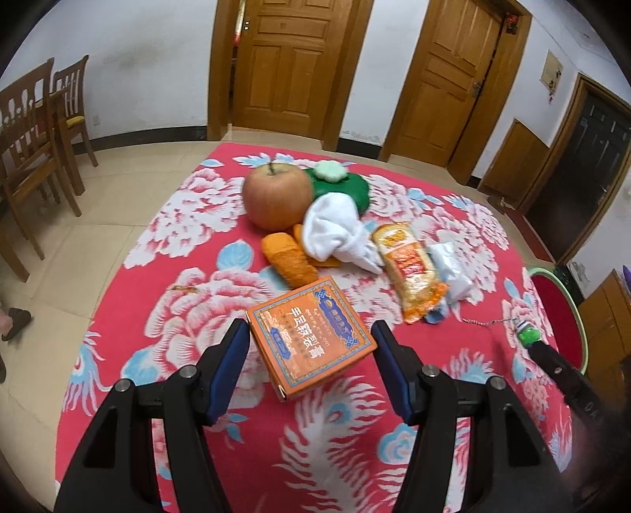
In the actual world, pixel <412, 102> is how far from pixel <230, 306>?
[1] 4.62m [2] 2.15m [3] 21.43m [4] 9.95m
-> 2
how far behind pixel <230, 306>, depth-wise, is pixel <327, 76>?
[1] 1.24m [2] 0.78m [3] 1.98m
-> 1
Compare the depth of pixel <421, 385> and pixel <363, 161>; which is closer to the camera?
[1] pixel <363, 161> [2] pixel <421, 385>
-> 2
